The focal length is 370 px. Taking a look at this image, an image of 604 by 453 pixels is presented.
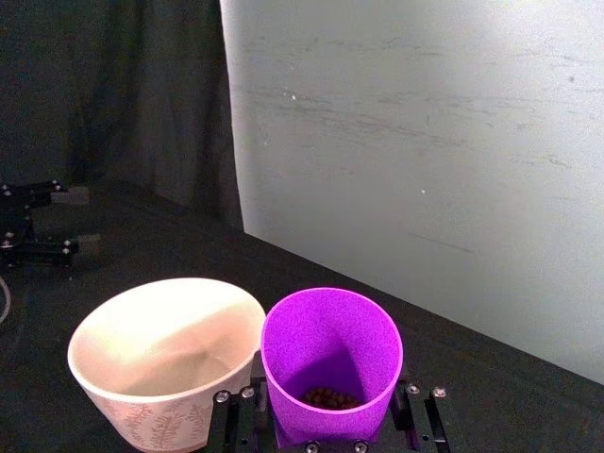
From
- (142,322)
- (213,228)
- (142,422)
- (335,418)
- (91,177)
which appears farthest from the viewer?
(91,177)

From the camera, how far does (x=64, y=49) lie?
71.5cm

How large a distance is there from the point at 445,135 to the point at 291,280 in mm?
388

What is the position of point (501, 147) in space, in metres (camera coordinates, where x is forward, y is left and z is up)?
(0.595, -0.323, 0.128)

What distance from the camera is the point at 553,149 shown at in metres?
0.553

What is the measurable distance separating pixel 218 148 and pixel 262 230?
263 millimetres

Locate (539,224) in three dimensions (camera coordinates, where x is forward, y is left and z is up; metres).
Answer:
(0.594, -0.384, 0.005)

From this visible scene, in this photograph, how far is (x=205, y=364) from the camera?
0.325m

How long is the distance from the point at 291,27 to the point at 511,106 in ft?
1.532

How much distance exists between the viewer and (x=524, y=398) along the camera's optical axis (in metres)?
0.323

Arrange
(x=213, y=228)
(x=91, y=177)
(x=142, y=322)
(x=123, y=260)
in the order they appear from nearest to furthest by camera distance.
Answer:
(x=142, y=322) → (x=123, y=260) → (x=213, y=228) → (x=91, y=177)

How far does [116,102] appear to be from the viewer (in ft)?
2.625

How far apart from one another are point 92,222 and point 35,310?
0.767ft

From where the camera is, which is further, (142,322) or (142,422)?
(142,322)

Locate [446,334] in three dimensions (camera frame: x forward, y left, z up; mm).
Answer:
(391, -154, -114)

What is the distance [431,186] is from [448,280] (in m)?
0.189

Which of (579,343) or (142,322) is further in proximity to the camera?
(579,343)

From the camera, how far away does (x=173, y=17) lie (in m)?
0.784

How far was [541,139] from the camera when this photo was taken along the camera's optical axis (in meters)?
0.558

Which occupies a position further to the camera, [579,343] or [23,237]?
[579,343]

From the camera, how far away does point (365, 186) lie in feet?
2.545

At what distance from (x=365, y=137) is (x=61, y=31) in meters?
0.619

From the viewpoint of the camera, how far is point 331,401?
167 millimetres
